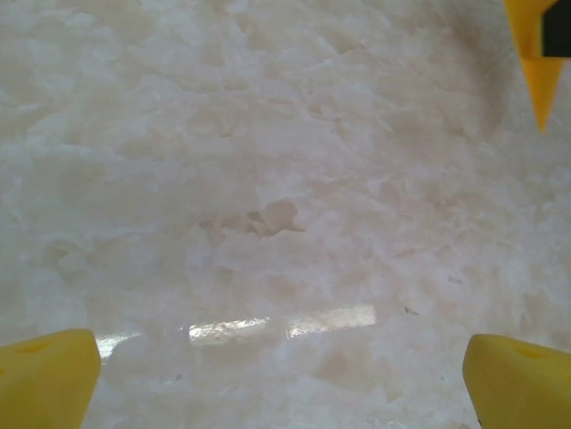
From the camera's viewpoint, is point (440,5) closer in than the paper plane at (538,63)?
no
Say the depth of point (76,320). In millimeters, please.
223 millimeters
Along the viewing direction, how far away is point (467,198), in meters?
0.345 meters
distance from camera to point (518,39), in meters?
0.311 meters
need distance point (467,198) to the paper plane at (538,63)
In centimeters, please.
12.5 centimeters
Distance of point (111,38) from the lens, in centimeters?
28.6 centimeters
